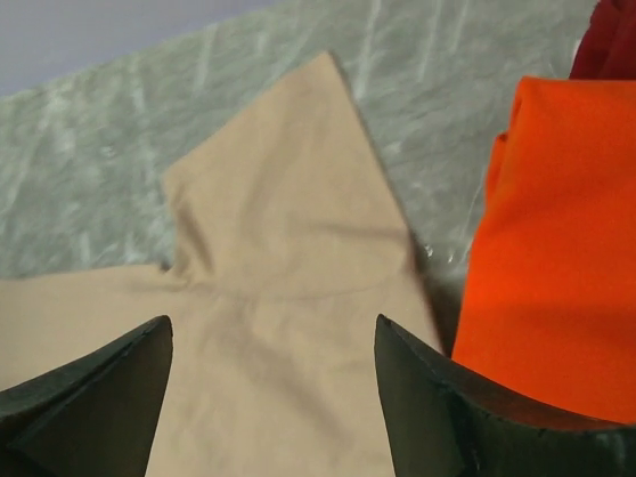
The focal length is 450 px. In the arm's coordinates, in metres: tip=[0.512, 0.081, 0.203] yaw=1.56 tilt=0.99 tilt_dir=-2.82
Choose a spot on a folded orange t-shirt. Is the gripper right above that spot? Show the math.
Folded orange t-shirt: at (552, 228)
Spot straight below the gripper: (401, 308)
Error right in the image ≈ 0.087 m
Error up in the image ≈ 0.040 m
Image right, in the arm's axes = (cos(yaw), sin(yaw)) = (cos(1.56), sin(1.56)) = (0.011, 1.000)
Image up, in the arm's axes = (-sin(yaw), cos(yaw)) = (-1.000, 0.011)
Move = error right * image right + error up * image up = 0.087 * (0.011, 1.000) + 0.040 * (-1.000, 0.011) = (-0.039, 0.087) m
Target = tip + move = (0.512, 0.081) + (-0.039, 0.087) = (0.473, 0.168) m
Length of the move = sqrt((-0.039)^2 + 0.087^2) = 0.095 m
Lined up (within 0.02 m)? 0.095 >= 0.02, so no
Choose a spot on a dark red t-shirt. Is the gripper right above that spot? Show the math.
Dark red t-shirt: at (614, 40)
Spot straight below the gripper: (401, 308)
Error right in the image ≈ 0.116 m
Error up in the image ≈ 0.130 m
Image right, in the arm's axes = (cos(yaw), sin(yaw)) = (cos(1.56), sin(1.56)) = (0.011, 1.000)
Image up, in the arm's axes = (-sin(yaw), cos(yaw)) = (-1.000, 0.011)
Move = error right * image right + error up * image up = 0.116 * (0.011, 1.000) + 0.130 * (-1.000, 0.011) = (-0.129, 0.117) m
Target = tip + move = (0.512, 0.081) + (-0.129, 0.117) = (0.383, 0.198) m
Length of the move = sqrt((-0.129)^2 + 0.117^2) = 0.174 m
Lined up (within 0.02 m)? 0.174 >= 0.02, so no
